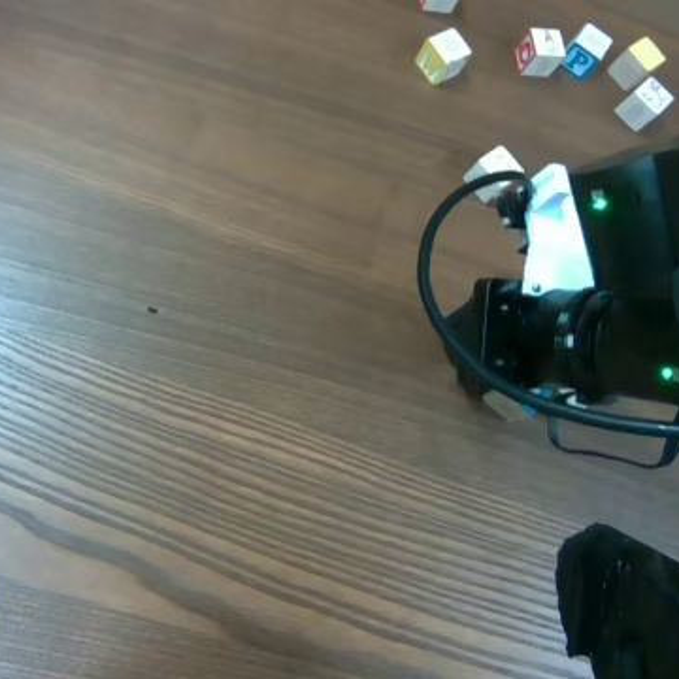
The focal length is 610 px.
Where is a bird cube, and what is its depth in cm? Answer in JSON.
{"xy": [446, 53], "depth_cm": 52.2}
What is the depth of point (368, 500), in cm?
43.4
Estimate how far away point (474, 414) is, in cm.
46.7
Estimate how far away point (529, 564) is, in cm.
44.3
